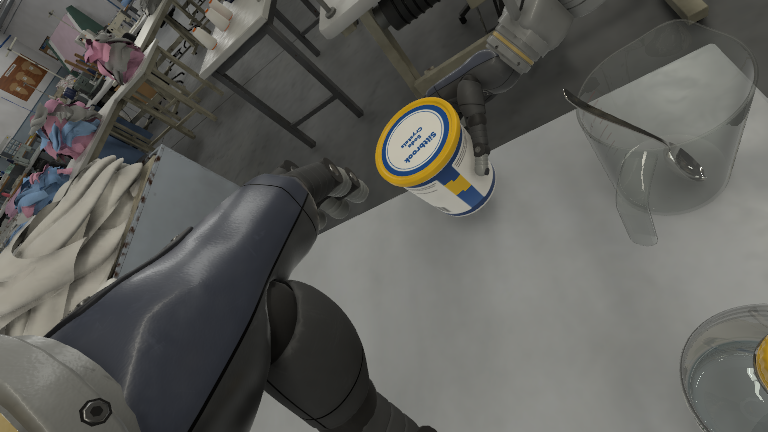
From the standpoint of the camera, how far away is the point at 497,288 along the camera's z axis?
0.47m

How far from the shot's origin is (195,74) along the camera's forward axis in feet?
12.54

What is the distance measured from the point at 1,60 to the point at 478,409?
57.848 feet

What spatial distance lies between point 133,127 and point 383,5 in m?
5.09

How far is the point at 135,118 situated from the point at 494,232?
603.1 cm

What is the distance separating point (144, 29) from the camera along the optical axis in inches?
179.58

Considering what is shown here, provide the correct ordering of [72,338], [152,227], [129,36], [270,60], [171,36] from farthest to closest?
[171,36] > [129,36] > [270,60] > [152,227] > [72,338]

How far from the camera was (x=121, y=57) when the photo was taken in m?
3.29

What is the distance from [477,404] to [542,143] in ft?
1.14

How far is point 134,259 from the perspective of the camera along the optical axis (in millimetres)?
1335

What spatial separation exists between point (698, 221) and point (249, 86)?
12.758 ft

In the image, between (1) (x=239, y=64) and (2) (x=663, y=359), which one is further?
(1) (x=239, y=64)

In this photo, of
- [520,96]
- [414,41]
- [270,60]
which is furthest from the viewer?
[270,60]

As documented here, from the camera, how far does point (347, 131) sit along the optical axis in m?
2.24

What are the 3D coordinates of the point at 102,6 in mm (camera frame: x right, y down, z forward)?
(-8936, -6650, 11743)

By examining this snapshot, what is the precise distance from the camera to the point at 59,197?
144.4 cm

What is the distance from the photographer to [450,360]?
18.32 inches

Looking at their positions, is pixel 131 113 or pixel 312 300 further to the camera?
pixel 131 113

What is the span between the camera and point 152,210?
4.784ft

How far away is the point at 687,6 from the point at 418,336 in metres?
1.45

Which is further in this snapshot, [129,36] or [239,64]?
[129,36]

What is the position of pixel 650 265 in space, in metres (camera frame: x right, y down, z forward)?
(0.273, 0.051, 0.379)

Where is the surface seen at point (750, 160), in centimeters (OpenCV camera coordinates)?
(36.2, -5.5, 36.5)
